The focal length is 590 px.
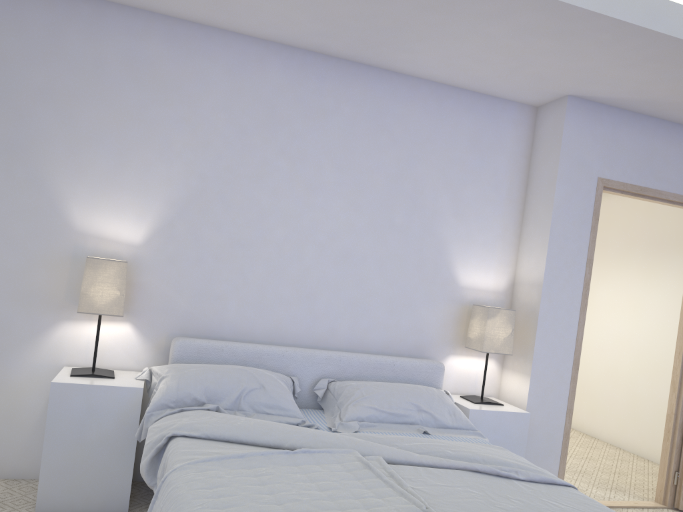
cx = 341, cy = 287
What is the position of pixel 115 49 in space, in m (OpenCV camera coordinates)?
(-1.17, -1.24, 3.07)

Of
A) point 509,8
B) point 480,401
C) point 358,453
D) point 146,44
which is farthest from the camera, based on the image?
point 480,401

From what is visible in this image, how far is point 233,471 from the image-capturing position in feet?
6.54

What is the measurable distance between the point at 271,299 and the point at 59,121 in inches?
56.3

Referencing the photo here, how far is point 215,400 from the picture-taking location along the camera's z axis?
2.79 m

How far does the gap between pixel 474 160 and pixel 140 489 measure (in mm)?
2721

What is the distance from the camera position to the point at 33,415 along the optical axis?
3.04 meters

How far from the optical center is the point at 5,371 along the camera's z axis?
299cm

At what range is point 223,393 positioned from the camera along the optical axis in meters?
2.81

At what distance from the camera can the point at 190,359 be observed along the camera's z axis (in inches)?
122

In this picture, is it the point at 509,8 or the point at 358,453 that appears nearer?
the point at 358,453

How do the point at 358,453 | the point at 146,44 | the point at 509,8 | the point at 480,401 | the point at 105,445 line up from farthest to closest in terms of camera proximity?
the point at 480,401, the point at 146,44, the point at 105,445, the point at 509,8, the point at 358,453

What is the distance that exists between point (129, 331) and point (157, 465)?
3.12 ft

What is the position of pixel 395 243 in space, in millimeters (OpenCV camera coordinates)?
(329, -271, 3579)

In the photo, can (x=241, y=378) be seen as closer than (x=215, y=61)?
Yes

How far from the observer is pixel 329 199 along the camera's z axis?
3.44m

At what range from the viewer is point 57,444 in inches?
106

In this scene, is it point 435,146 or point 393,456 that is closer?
point 393,456

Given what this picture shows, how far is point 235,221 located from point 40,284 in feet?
3.44

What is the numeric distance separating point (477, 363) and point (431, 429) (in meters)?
0.85

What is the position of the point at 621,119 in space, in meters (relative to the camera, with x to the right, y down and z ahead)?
(1.73, -1.04, 3.66)

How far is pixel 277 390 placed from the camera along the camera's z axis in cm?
292

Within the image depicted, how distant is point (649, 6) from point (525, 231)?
149 centimetres
